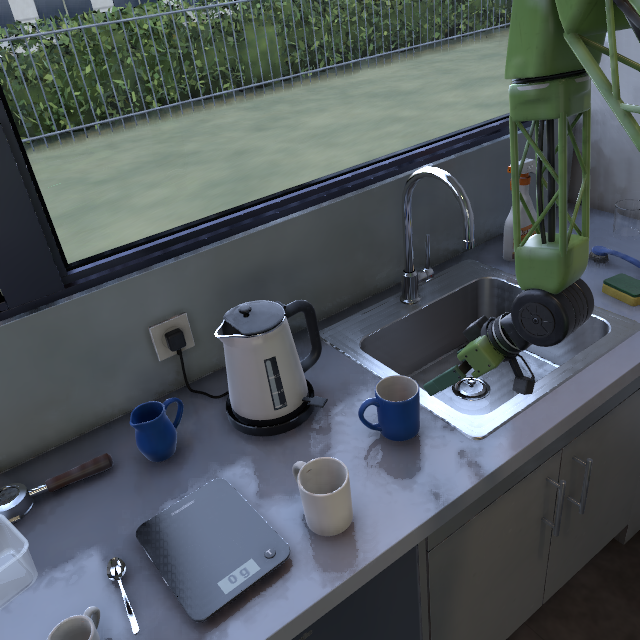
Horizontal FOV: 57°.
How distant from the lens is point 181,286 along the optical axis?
121.2 centimetres

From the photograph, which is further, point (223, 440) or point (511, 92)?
point (223, 440)

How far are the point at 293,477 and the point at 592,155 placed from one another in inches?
54.77

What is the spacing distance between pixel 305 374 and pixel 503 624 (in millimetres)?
803

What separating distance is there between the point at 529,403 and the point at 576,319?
0.354 meters

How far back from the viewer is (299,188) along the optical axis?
1.342m

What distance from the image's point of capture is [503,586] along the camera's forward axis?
1.355m

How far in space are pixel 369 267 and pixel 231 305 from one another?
0.394 meters

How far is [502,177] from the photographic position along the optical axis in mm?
1683

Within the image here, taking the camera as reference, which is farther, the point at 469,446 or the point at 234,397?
the point at 234,397

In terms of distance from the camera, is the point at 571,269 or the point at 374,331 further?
the point at 374,331

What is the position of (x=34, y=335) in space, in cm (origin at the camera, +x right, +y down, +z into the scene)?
(-51.9, 2.8, 107.4)

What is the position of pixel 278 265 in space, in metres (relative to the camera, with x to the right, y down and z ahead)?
(-0.094, -0.123, 1.336)

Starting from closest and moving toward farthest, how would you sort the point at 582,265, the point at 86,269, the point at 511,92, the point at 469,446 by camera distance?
the point at 511,92
the point at 582,265
the point at 469,446
the point at 86,269

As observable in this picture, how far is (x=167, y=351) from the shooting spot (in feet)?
4.064

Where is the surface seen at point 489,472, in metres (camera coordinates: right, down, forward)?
(0.285, 0.256, 0.991)

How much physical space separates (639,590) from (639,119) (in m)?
1.319

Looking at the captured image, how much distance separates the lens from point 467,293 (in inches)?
61.08

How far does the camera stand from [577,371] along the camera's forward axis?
3.882 feet

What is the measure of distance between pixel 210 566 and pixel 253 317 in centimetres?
42.4

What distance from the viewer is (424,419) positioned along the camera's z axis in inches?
44.13

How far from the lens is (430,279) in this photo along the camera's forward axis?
158.0 cm

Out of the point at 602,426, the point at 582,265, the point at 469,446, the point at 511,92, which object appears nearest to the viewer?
the point at 511,92
